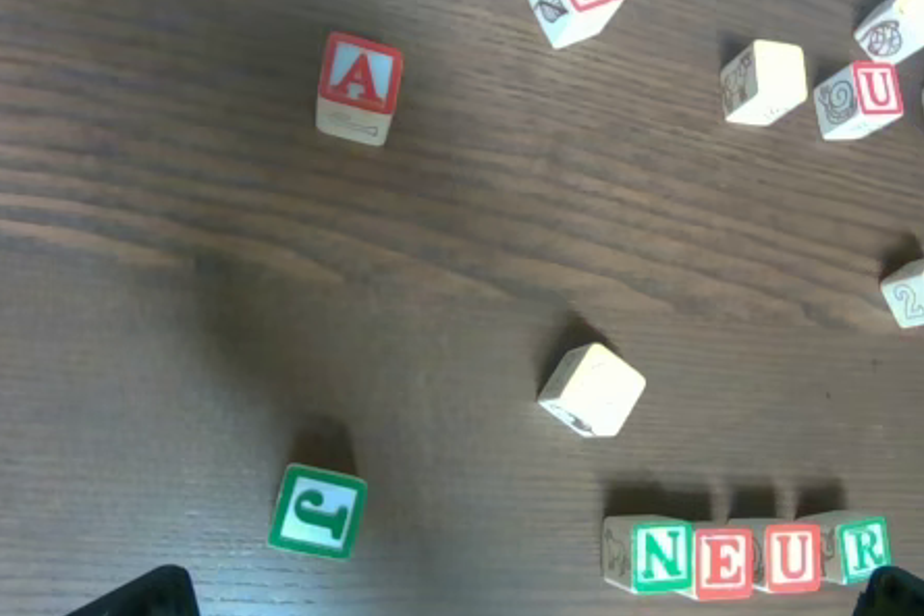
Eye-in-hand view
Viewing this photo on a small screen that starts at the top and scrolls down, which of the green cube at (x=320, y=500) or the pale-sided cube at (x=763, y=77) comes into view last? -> the green cube
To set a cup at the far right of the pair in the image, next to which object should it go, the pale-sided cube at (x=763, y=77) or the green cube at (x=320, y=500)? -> the pale-sided cube
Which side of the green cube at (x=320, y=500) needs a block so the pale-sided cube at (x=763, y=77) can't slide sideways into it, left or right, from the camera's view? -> right
